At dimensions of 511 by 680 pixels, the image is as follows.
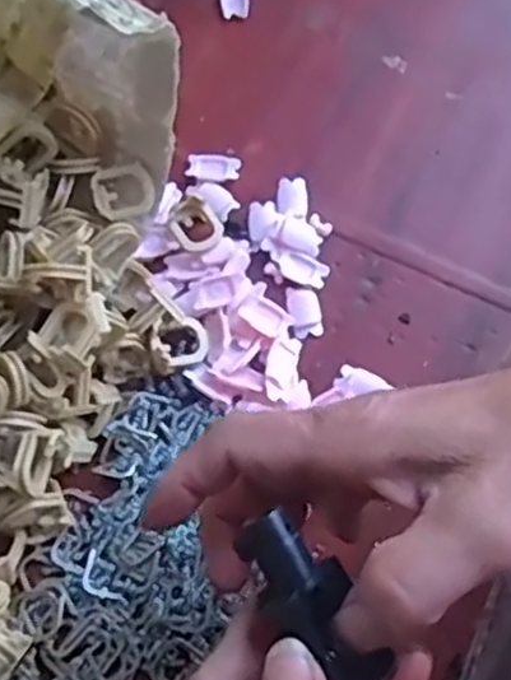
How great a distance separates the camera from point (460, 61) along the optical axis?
0.423m

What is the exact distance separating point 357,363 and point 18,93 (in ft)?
0.573

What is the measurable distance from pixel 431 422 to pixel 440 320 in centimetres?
15.8

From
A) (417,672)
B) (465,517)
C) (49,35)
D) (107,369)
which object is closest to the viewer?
(465,517)

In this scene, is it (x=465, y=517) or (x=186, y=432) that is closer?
(x=465, y=517)

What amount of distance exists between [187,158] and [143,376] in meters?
0.109

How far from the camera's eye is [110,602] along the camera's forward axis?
13.19 inches

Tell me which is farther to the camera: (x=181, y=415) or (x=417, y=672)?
(x=181, y=415)

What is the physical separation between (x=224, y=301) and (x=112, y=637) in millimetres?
140

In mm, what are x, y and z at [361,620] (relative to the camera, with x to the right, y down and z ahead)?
(26, 69, 212)

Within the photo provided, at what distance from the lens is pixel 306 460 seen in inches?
9.07

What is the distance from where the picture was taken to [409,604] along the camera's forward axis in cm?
20.2

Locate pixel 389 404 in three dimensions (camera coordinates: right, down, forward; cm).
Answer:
(3.7, 1.8, 23.3)

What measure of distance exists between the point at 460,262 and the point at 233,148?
4.75 inches

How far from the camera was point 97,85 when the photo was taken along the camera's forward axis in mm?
344

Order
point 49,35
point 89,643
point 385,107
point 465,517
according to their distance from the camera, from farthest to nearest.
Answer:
point 385,107 > point 89,643 > point 49,35 > point 465,517

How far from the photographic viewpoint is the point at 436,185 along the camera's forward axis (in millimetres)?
398

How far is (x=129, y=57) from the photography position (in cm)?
32.8

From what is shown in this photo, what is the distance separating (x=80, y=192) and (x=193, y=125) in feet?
0.288

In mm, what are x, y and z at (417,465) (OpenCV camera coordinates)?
(43, 33, 223)

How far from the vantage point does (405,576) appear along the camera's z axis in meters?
0.203

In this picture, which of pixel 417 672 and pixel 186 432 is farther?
pixel 186 432

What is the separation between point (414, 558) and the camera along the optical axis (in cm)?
20.4
